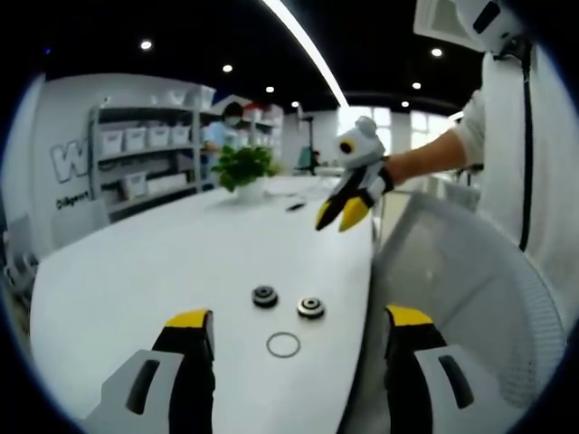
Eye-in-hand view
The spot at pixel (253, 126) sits 11.5 ft from the camera.
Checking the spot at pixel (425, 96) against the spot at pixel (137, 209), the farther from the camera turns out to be the spot at pixel (425, 96).
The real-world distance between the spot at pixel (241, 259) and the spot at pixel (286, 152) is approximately 18.0 ft.
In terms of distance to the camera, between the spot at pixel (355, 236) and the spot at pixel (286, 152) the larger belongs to the spot at pixel (286, 152).
